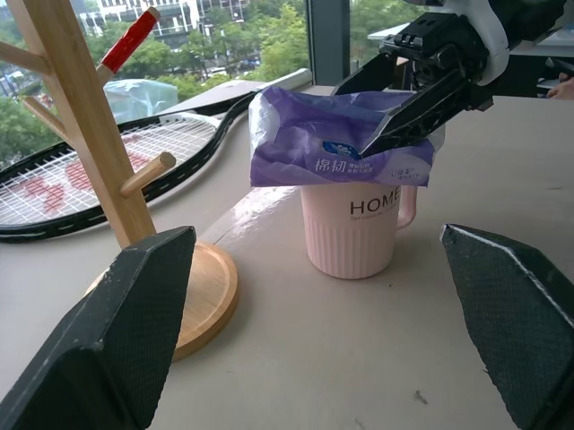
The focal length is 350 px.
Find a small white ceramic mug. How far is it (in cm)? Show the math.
Position in the image: (358, 235)
Endpoints: (305, 231), (396, 231)
Size in pixels = 396 - 305 = 91 px
True size ≈ 6.9 cm
Distance = focal length × true size / size in pixels = 350 × 6.9 / 91 = 26.5 cm
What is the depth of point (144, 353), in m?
0.068
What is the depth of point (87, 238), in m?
0.384
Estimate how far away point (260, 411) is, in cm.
20.2
